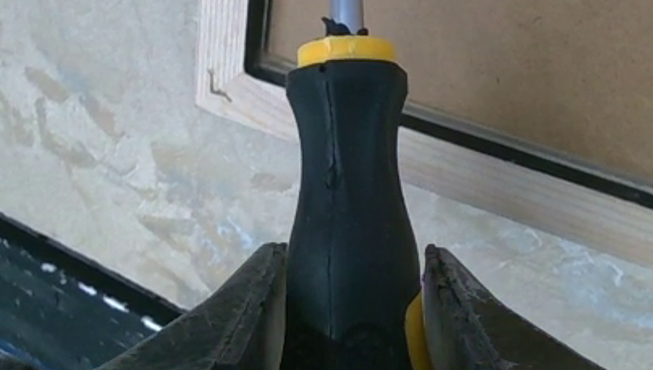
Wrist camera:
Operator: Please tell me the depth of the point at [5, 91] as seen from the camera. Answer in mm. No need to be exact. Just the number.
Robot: 256
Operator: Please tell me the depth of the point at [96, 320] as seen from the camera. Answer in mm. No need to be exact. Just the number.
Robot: 297
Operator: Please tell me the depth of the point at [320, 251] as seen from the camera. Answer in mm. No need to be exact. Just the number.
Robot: 116
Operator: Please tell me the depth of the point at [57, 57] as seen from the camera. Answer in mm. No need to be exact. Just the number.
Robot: 237
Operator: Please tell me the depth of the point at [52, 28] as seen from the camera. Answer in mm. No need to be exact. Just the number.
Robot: 232
